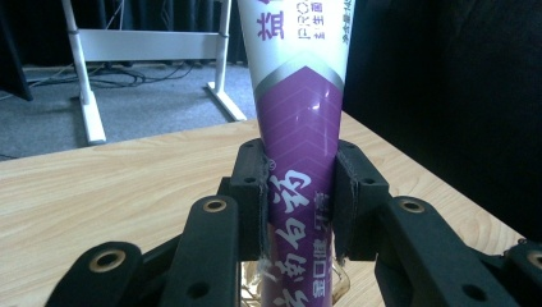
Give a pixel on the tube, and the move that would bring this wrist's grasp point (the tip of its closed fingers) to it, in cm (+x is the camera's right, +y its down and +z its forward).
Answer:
[301, 147], offset (0.0, -0.9, -2.6)

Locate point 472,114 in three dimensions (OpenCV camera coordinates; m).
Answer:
(0.786, -0.154, 1.076)

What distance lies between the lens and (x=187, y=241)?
0.06 metres

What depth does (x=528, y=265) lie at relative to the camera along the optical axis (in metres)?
0.06

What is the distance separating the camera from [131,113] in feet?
4.95

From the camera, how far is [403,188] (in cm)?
44.3

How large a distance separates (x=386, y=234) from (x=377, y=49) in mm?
1501

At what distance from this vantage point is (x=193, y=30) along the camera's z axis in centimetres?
187.6

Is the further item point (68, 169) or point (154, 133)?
point (154, 133)

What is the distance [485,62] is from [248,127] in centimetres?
101.1

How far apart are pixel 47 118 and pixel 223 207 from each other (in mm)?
1681

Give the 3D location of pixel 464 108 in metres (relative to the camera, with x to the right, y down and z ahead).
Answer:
(0.770, -0.182, 1.095)

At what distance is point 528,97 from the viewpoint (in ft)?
3.03

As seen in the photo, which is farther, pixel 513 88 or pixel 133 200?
pixel 513 88

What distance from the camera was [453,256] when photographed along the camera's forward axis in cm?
5.6

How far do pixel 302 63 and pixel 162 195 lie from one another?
30.3 centimetres

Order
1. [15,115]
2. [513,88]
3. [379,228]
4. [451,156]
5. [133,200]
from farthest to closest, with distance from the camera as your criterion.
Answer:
[15,115] > [451,156] > [513,88] > [133,200] > [379,228]

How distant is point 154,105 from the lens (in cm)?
161.6
